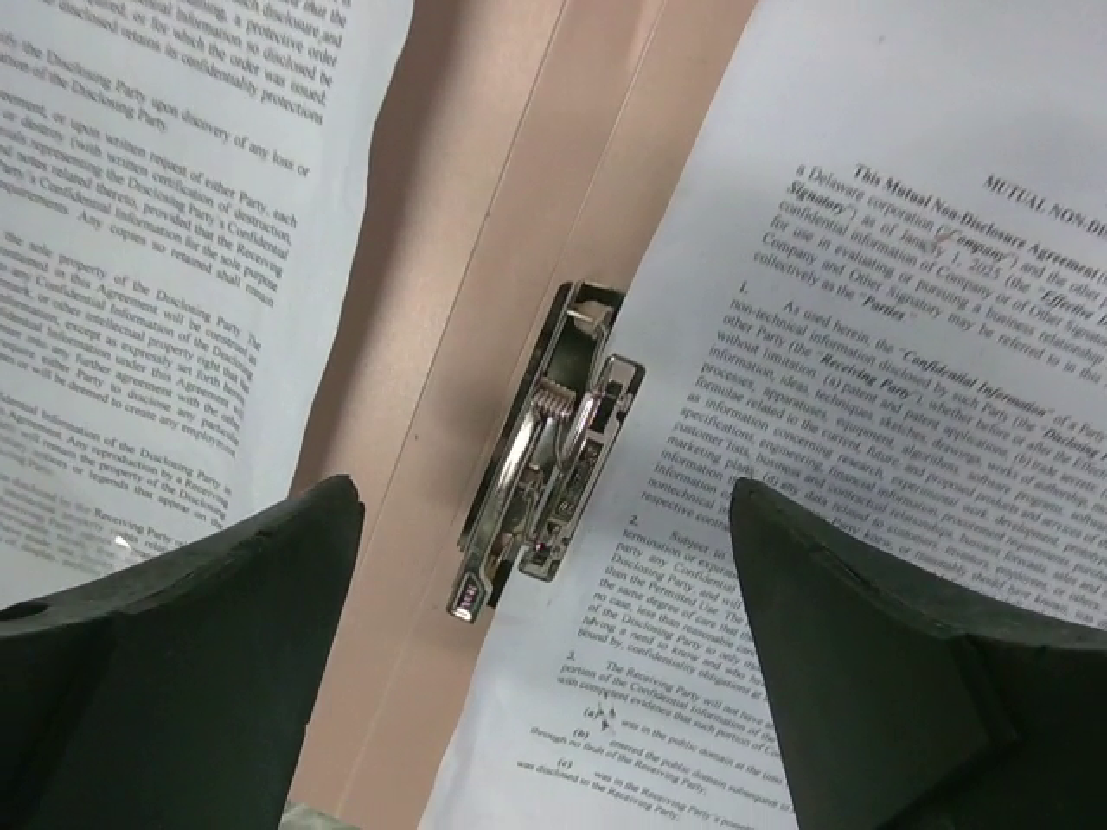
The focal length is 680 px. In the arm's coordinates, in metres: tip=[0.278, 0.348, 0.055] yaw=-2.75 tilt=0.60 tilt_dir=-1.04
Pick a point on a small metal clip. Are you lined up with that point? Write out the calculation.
Small metal clip: pixel (578, 389)
Spot straight below the gripper: (561, 445)
Gap right in the image: about 0.004 m
Gap up in the image: about 0.016 m
Image right, in the arm's axes = (cos(yaw), sin(yaw)) = (cos(-2.75), sin(-2.75)) = (-0.924, -0.382)
Image up, in the arm's axes = (-sin(yaw), cos(yaw)) = (0.382, -0.924)
Move = gap right * image right + gap up * image up = 0.004 * (-0.924, -0.382) + 0.016 * (0.382, -0.924) = (0.002, -0.016) m
New position = tip + move = (0.278, 0.348) + (0.002, -0.016) = (0.280, 0.332) m
Distance to move = sqrt(0.002^2 + (-0.016)^2) = 0.016 m
Lined up (within 0.02 m)? 0.016 < 0.02, so yes
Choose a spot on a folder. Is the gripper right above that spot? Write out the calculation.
Folder: pixel (540, 120)
Spot straight below the gripper: (561, 445)
Gap right in the image: about -0.005 m
Gap up in the image: about 0.082 m
Image right, in the arm's axes = (cos(yaw), sin(yaw)) = (cos(-2.75), sin(-2.75)) = (-0.924, -0.382)
Image up, in the arm's axes = (-sin(yaw), cos(yaw)) = (0.382, -0.924)
Move = gap right * image right + gap up * image up = -0.005 * (-0.924, -0.382) + 0.082 * (0.382, -0.924) = (0.036, -0.074) m
New position = tip + move = (0.278, 0.348) + (0.036, -0.074) = (0.314, 0.274) m
Distance to move = sqrt(0.036^2 + (-0.074)^2) = 0.082 m
Lined up (within 0.02 m)? 0.082 >= 0.02, so no
